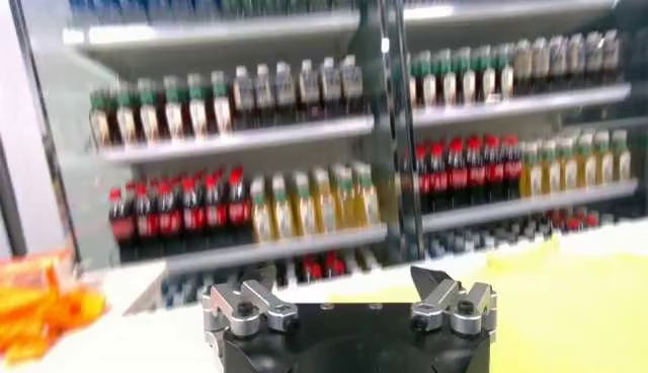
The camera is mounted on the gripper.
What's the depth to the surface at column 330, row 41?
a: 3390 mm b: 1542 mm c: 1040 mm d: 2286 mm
c: 1040 mm
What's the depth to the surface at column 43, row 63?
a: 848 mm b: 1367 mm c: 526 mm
a: 848 mm
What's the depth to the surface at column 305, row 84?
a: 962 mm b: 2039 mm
a: 962 mm
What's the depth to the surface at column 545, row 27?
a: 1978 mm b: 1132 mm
b: 1132 mm
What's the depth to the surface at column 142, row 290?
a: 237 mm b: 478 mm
b: 478 mm
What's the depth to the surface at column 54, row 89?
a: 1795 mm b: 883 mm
b: 883 mm
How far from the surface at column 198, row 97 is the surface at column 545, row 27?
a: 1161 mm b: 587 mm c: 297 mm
a: 1161 mm
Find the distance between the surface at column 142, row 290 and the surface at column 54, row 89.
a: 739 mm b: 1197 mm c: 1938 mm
a: 739 mm
